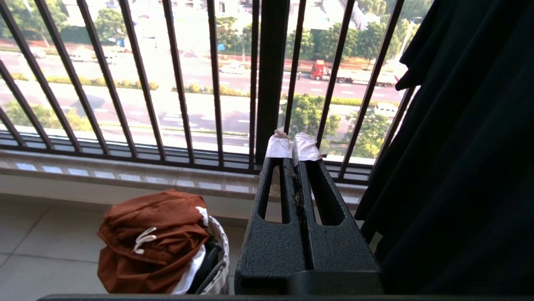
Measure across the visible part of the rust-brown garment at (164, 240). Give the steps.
Physical size ≈ 27.0 cm
Edges: (104, 241), (205, 240)
Size in pixels = √((205 − 104)² + (241 − 240)²) = 101 px
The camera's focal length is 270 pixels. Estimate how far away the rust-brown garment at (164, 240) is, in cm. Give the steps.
Distance from the camera = focal length × physical size ÷ size in pixels = 270 × 27.0 ÷ 101 = 72.2 cm
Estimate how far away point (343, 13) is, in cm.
74.2
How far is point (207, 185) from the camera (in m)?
1.148
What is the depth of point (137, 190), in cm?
119.8
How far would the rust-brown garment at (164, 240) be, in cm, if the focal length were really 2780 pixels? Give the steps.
Distance from the camera = focal length × physical size ÷ size in pixels = 2780 × 27.0 ÷ 101 = 743.2 cm
